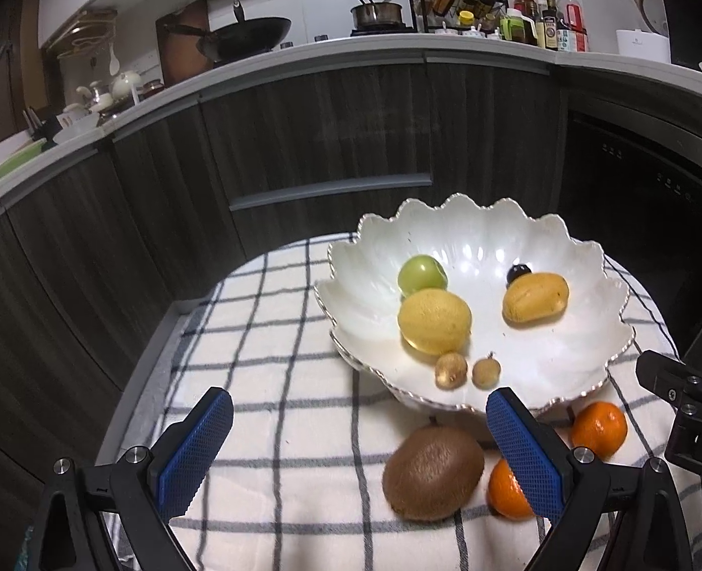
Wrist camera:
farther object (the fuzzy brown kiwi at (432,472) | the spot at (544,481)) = The fuzzy brown kiwi at (432,472)
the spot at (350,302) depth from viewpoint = 282mm
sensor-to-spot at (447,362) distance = 220mm
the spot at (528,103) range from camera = 632mm
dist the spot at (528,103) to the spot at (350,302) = 782mm
